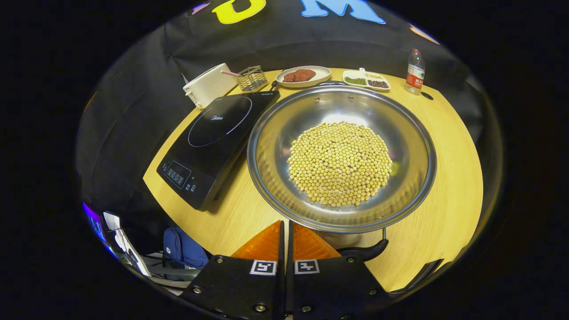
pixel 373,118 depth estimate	22 centimeters
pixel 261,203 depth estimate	23 centimeters
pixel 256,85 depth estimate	45 centimeters
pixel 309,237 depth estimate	10 centimeters
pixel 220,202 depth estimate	24 centimeters
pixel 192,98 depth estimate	44 centimeters
